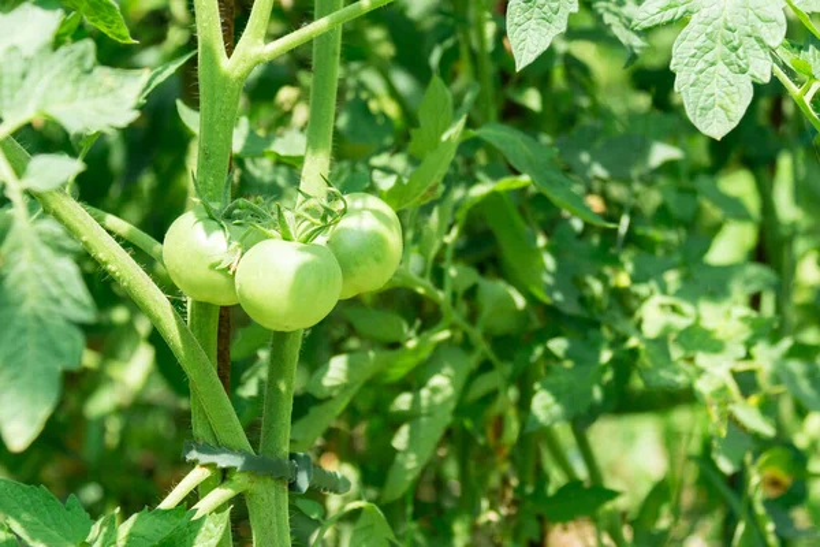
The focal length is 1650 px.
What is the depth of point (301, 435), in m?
1.12
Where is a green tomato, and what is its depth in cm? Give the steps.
Pixel: (289, 285)
Opposite edges: (237, 285), (340, 283)
Span in the image = √((340 - 237)² + (285 - 283)²) = 103 px
Physical span ≈ 5.3 cm
Distance from the camera = focal length · physical span / span in the image = 1650 · 5.3 / 103 = 84.9 cm
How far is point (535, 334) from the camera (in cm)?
126.6
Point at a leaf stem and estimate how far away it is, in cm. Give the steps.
Pixel: (127, 233)
Opposite edges: (84, 204), (161, 255)
Span in the image = √((161 - 84)² + (255 - 204)²) = 92 px
Physical span ≈ 5.2 cm
Distance from the camera = focal length · physical span / span in the image = 1650 · 5.2 / 92 = 93.3 cm
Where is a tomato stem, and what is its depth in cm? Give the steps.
Pixel: (186, 486)
Opposite edges: (157, 508), (211, 468)
Span in the image = √((211 - 157)² + (508 - 468)²) = 67 px
Physical span ≈ 3.6 cm
Distance from the camera = focal length · physical span / span in the image = 1650 · 3.6 / 67 = 88.7 cm
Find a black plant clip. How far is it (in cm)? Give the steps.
Pixel: (271, 468)
Opposite edges: (183, 449), (349, 484)
Span in the image = √((349 - 183)² + (484 - 449)²) = 170 px
Physical span ≈ 9.5 cm
Distance from the camera = focal length · physical span / span in the image = 1650 · 9.5 / 170 = 92.2 cm
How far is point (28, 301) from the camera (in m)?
0.74
